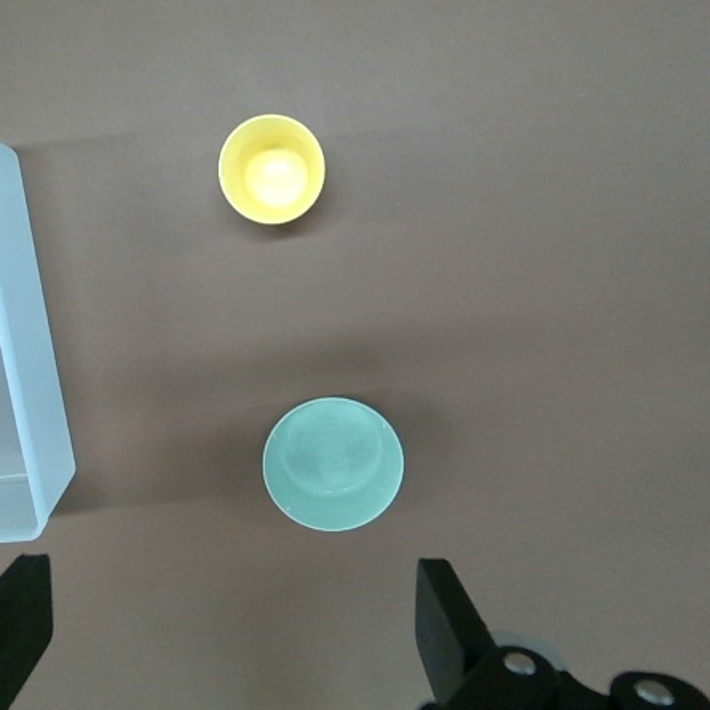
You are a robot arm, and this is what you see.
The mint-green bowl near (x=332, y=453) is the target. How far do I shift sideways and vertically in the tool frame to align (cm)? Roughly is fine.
Move the gripper 6 cm right and 8 cm down.
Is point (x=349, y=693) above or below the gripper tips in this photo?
In the photo, point (x=349, y=693) is below the gripper tips.
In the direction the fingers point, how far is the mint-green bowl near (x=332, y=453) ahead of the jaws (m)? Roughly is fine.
Estimated 0.40 m.
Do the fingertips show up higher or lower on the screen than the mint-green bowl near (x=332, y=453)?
In the photo, the fingertips appear lower than the mint-green bowl near (x=332, y=453).
